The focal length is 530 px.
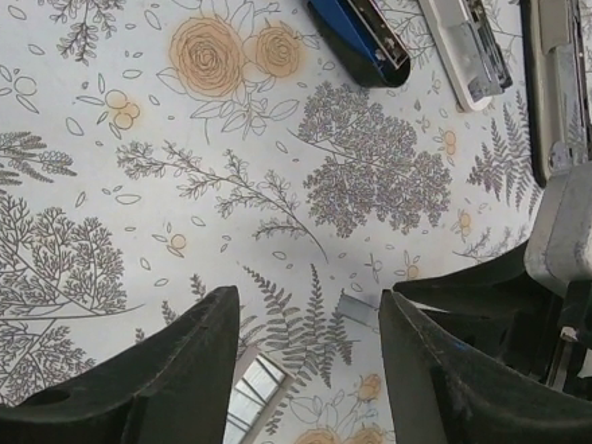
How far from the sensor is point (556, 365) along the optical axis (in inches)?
7.74

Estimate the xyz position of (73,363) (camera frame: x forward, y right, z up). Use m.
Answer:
(0.239, -0.101, -0.064)

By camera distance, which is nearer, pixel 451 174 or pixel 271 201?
pixel 271 201

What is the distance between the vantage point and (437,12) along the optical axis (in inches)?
13.19

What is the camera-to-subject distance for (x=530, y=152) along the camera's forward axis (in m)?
0.412

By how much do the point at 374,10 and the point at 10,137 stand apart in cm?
18.9

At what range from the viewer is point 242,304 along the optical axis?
284mm

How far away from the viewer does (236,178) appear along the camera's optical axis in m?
0.278

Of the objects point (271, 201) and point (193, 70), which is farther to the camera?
point (271, 201)

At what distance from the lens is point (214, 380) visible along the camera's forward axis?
0.116 m

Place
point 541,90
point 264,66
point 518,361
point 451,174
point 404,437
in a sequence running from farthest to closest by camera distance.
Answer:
point 541,90
point 451,174
point 264,66
point 518,361
point 404,437

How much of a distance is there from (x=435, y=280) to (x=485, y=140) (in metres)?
0.145

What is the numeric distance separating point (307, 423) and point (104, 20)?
0.240m

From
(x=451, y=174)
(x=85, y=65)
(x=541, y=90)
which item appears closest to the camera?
(x=85, y=65)

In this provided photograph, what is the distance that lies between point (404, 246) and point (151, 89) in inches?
7.27

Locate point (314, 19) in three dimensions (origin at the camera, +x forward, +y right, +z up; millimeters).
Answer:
(297, 10, 113)

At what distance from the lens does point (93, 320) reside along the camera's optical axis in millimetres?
243

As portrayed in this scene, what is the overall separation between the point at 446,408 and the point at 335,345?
0.247m

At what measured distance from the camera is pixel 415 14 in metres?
0.338

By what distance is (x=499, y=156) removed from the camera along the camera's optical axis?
15.41 inches

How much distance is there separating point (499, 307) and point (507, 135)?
0.640ft

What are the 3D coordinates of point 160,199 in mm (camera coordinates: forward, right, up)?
(257, -65, 10)

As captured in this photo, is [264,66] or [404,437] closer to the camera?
[404,437]
